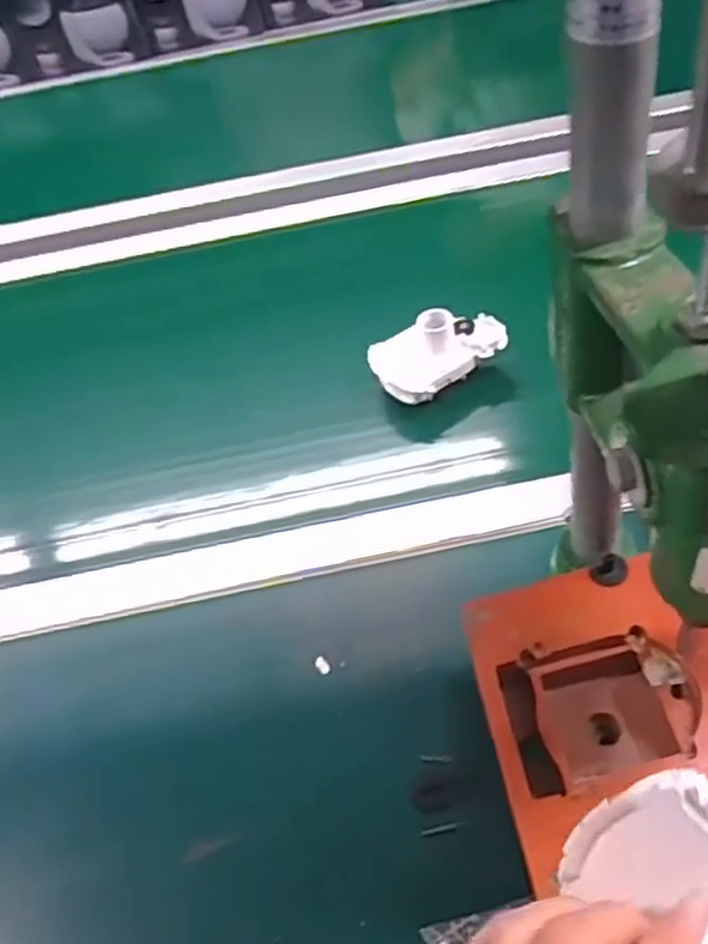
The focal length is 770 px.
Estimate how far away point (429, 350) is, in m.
0.590
